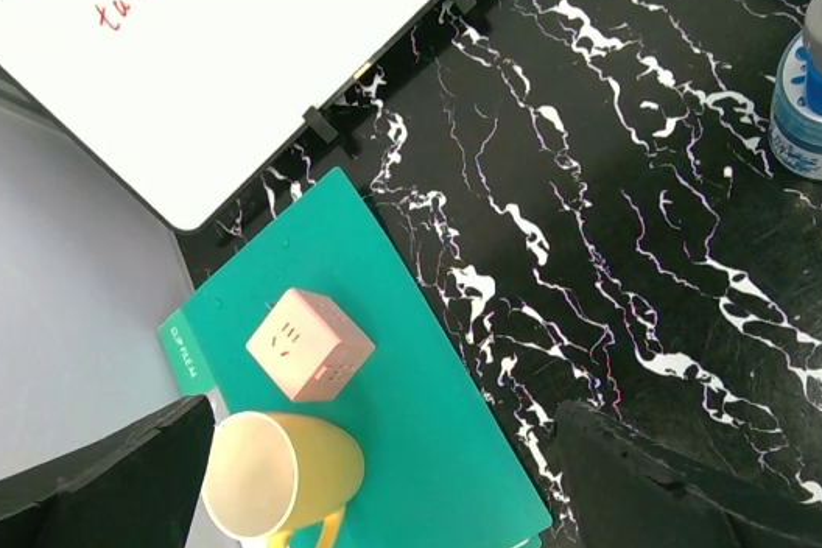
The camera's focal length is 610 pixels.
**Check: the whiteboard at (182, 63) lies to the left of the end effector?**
yes

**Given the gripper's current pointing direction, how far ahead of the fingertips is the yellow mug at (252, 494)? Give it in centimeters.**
9.6 centimeters

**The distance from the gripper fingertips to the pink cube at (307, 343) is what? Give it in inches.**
11.3 inches

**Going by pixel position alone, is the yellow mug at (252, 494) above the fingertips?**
no

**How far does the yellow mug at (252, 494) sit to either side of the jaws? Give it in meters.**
left by 0.091 meters

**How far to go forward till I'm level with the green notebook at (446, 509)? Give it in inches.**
3.9 inches

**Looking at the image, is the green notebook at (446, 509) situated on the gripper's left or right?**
right

